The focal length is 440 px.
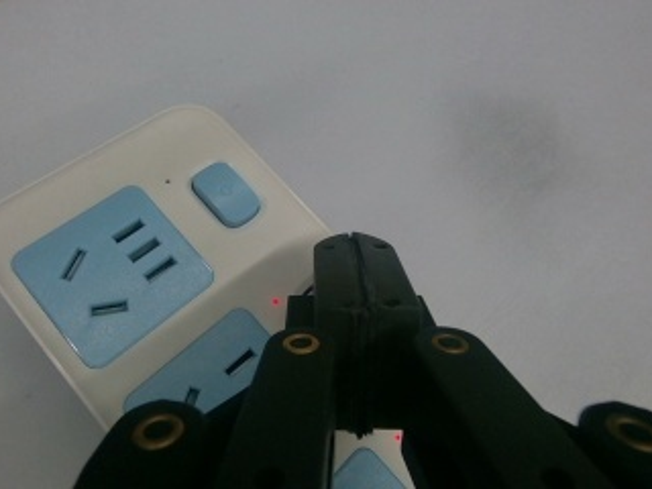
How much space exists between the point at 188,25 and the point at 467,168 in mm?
124

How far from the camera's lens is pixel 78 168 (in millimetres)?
110

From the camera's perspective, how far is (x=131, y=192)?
0.11 meters

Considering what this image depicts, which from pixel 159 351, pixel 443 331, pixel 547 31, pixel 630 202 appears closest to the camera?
pixel 443 331

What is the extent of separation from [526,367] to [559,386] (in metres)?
0.01

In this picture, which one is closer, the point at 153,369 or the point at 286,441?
the point at 286,441

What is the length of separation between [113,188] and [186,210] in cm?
1.9

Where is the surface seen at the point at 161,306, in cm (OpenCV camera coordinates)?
(-3.8, 1.4, 10.1)

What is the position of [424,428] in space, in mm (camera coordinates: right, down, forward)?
(15, 29, 70)

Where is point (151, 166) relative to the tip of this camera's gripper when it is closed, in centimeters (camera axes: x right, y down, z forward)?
(-5.1, -2.8, 0.1)

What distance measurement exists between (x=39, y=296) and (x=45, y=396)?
3.6 centimetres

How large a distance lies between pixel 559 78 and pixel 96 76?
0.20 m

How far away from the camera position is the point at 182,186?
114 mm

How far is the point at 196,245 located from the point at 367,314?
5.1 centimetres

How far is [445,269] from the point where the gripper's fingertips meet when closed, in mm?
55

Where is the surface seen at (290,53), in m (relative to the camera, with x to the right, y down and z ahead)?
(-0.015, -0.078, 0.179)

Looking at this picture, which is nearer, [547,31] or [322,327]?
[322,327]

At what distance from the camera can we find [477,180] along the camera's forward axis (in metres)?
0.17

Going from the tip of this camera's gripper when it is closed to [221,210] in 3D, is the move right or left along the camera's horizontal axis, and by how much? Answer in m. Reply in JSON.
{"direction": "left", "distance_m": 0.032}

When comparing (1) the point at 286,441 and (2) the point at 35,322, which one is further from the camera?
(2) the point at 35,322

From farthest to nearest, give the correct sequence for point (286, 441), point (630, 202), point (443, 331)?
point (630, 202) > point (443, 331) > point (286, 441)

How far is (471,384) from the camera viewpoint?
6.3 centimetres

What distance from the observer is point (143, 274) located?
0.10 metres

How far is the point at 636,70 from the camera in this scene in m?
0.22

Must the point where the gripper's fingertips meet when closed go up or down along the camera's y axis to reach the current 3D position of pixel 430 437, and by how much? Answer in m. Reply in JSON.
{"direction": "down", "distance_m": 0.022}

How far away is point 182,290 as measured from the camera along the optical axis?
0.10 meters

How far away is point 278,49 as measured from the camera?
17.9 cm
